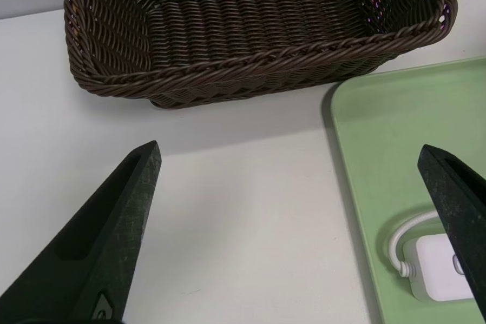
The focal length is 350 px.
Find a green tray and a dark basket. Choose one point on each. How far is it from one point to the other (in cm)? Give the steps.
Green tray: pixel (455, 105), depth ≈ 33.7 cm
Dark basket: pixel (190, 36), depth ≈ 37.2 cm
Offset across the image ≈ 27.6 cm
Depth offset = 37.2 - 33.7 = 3.5 cm
Straight-line distance = sqrt(offset across the image^2 + depth offset^2) = sqrt(27.6^2 + 3.5^2) = 27.8 cm
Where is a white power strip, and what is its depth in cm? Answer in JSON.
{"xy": [438, 281], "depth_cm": 25.5}
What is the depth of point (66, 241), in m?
0.075
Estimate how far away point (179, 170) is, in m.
0.334
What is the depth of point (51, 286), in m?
0.065
